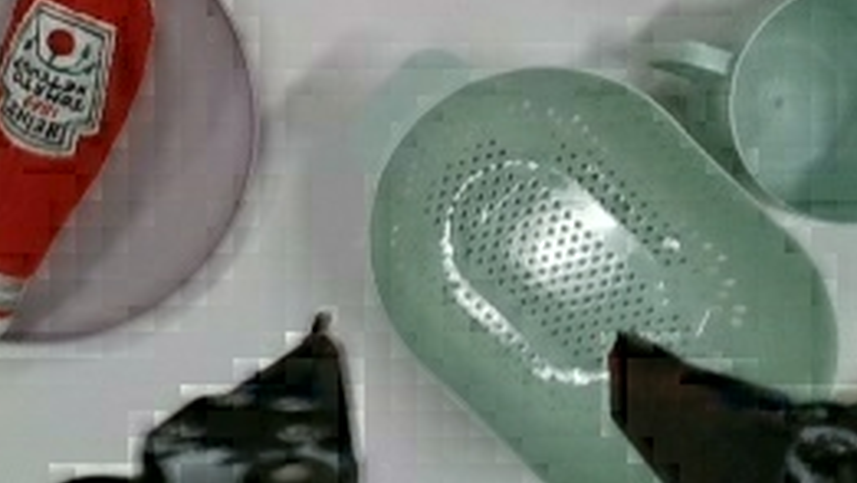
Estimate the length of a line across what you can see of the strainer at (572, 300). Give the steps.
Actual span ≈ 17.8 cm
Edges: (470, 403), (711, 161)
Span in pixels = √((711 − 470)² + (403 − 161)²) = 342 px
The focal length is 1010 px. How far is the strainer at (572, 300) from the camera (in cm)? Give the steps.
Distance = focal length × actual span / span in pixels = 1010 × 17.8 / 342 = 52.6 cm
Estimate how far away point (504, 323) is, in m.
0.552
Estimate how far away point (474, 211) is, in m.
0.551
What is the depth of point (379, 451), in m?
0.575
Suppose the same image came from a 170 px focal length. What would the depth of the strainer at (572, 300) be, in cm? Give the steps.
Distance = focal length × actual span / span in pixels = 170 × 17.8 / 342 = 8.8 cm
